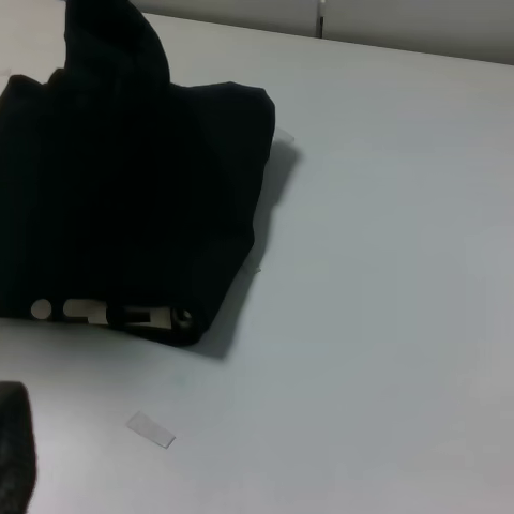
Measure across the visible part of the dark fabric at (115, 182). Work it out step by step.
True span ≈ 18.0 cm
Endpoints: (94, 298), (145, 21)
Span in the image = √((145 − 94)² + (298 − 21)²) = 282 px
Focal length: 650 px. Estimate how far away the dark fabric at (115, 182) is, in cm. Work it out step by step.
Depth = focal length × true span ÷ span in the image = 650 × 18.0 ÷ 282 = 41.5 cm
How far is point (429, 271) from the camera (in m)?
0.485
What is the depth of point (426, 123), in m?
0.597
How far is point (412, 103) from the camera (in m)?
0.617
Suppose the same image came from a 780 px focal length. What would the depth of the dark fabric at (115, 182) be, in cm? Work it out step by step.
Depth = focal length × true span ÷ span in the image = 780 × 18.0 ÷ 282 = 49.8 cm
